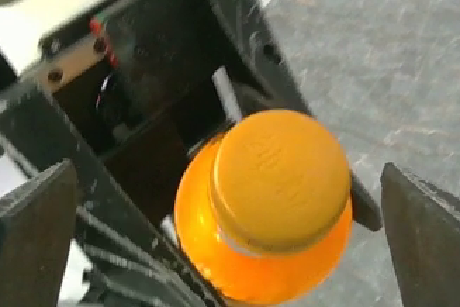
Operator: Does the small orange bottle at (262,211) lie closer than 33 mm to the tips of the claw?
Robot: yes
